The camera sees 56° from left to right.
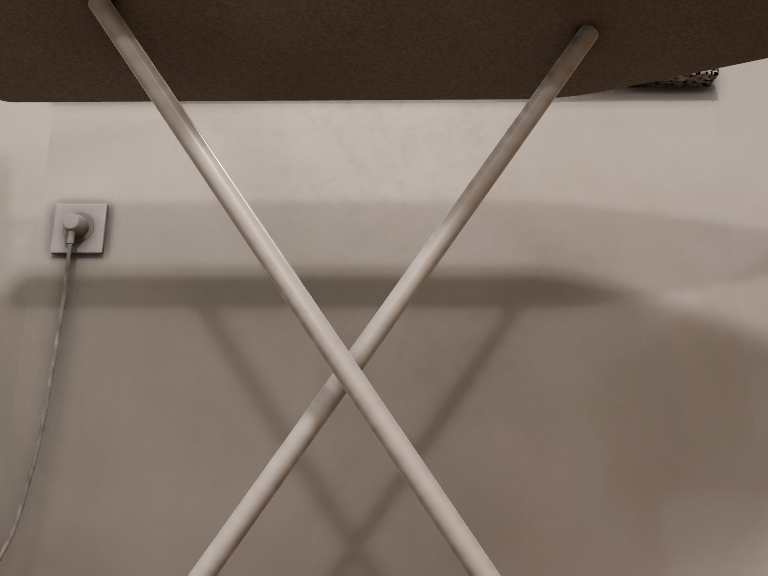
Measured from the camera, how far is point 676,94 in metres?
1.191

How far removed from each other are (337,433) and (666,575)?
50.2 centimetres

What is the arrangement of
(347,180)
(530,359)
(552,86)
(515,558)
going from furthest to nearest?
1. (347,180)
2. (530,359)
3. (515,558)
4. (552,86)

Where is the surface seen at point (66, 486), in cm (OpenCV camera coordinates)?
(-46.4, 29.0, 104.7)

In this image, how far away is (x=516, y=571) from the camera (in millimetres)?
1005

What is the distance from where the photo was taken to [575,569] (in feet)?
3.293

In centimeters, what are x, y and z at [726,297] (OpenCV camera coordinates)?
(52.5, 1.5, 110.0)

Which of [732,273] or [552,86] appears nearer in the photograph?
[552,86]

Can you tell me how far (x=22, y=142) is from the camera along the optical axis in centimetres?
119.3

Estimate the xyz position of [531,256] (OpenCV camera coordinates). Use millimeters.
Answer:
(231, -49, 1123)

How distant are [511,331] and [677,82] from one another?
50.4cm

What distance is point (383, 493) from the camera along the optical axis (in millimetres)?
1036

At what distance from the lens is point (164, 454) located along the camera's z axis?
1.056m

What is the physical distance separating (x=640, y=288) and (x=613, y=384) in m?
0.157

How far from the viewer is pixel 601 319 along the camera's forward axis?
1095 millimetres

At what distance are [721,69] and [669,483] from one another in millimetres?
686

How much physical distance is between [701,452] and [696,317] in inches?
7.92

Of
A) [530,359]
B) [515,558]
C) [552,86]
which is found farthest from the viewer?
[530,359]

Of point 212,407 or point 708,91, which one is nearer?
point 212,407

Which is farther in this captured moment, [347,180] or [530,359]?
[347,180]

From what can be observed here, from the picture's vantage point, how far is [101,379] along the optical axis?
3.567ft

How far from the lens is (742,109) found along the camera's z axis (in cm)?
118.1

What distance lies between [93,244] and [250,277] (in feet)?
0.839
